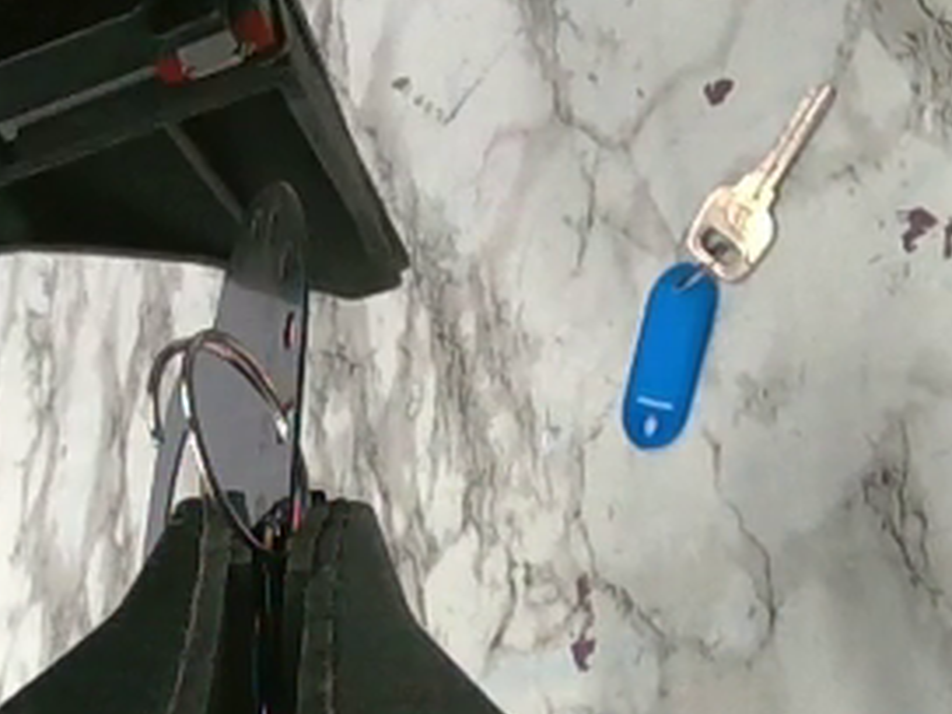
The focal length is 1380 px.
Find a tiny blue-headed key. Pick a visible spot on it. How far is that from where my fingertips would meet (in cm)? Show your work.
Where the fingertips would meet: pixel (285, 537), depth ≈ 14.9 cm
Tiny blue-headed key: pixel (680, 302), depth ≈ 35.0 cm
Forward = object depth - fingertip depth = 35.0 - 14.9 = 20.1 cm
Right of the fingertips ≈ 9.2 cm
Down from the fingertips ≈ -3.4 cm
Total distance = √(forward² + right² + down²) = √(20.1² + 9.2² + (-3.4)²) = 22.4 cm
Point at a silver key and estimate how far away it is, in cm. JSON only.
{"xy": [729, 239], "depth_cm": 34.9}
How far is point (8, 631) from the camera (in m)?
0.704
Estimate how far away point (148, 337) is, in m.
0.637
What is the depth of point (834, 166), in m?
0.327
